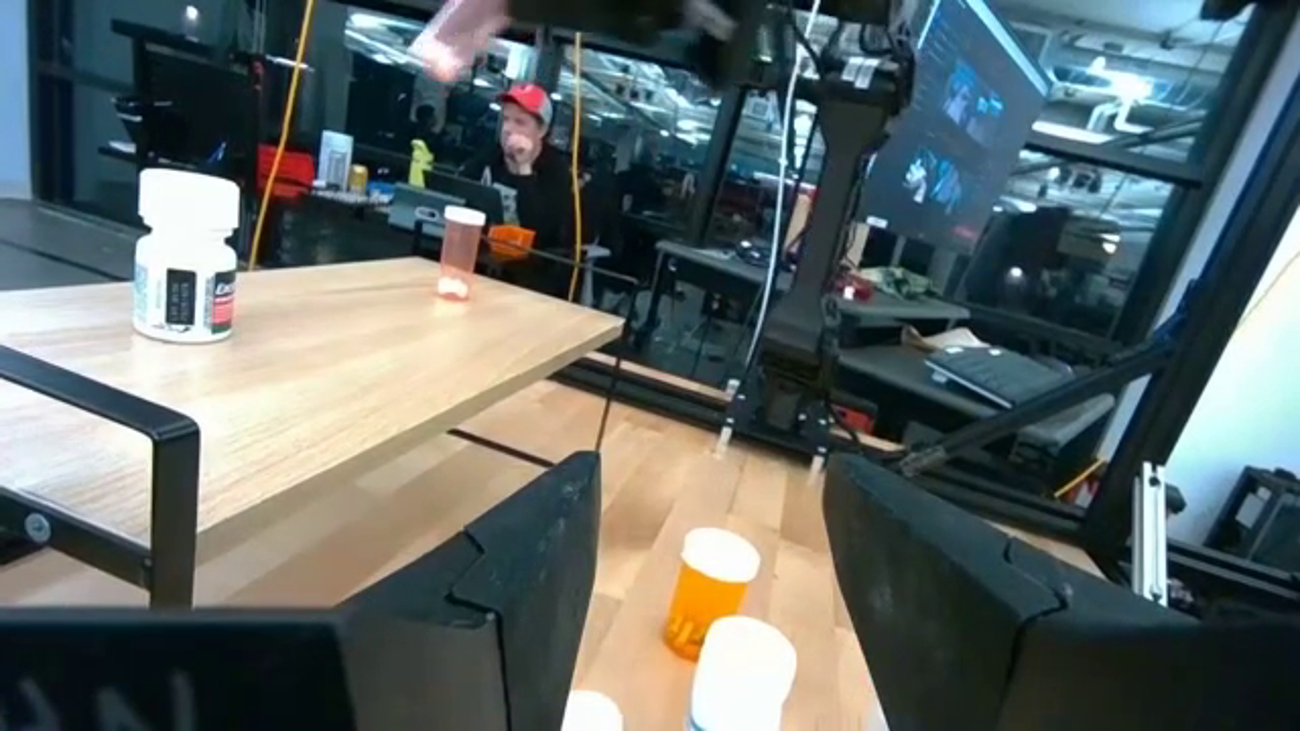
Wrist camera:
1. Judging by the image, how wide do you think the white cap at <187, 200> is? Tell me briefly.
Around 0.022 meters across.
